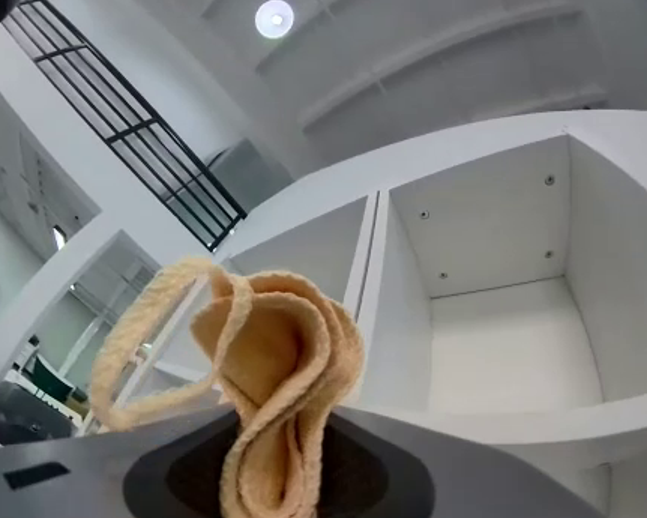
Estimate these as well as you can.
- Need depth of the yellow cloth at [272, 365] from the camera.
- Around 8.8cm.
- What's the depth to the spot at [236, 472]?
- Approximately 6.6cm.
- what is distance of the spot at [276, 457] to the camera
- 7.9cm.
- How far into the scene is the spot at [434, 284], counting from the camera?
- Its depth is about 41.2cm.
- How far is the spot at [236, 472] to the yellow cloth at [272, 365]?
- 5.1cm or so.
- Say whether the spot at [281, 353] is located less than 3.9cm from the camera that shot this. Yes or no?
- no
